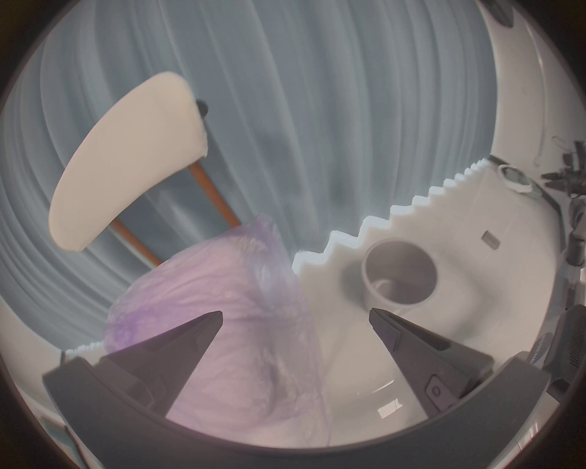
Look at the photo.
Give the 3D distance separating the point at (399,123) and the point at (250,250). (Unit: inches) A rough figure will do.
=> Close to 28 inches.
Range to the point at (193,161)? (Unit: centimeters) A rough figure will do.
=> The camera is 24 centimeters from the point at (193,161).
